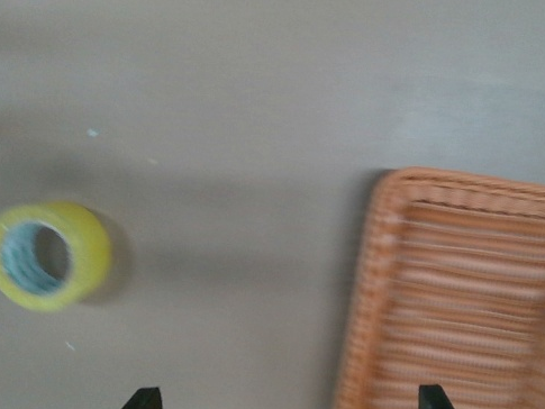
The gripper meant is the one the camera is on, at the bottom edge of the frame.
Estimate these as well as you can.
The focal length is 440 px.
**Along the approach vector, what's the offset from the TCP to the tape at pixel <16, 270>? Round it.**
12 inches from the fingertips.

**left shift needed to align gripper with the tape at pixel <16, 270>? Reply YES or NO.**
YES

